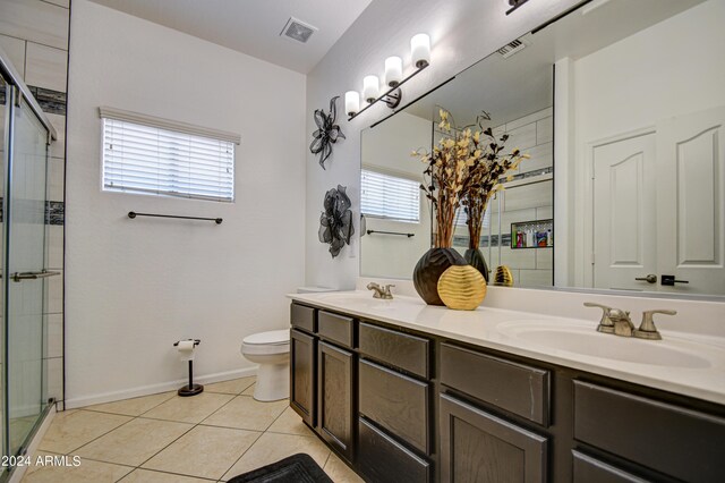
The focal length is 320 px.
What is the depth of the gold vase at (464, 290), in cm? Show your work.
Endpoints: (436, 287), (487, 287)
Actual span ≈ 21.4 cm
Span in pixels = 487 − 436 = 51 px
Distance from the camera = focal length × actual span ÷ span in pixels = 320 × 21.4 ÷ 51 = 134.3 cm
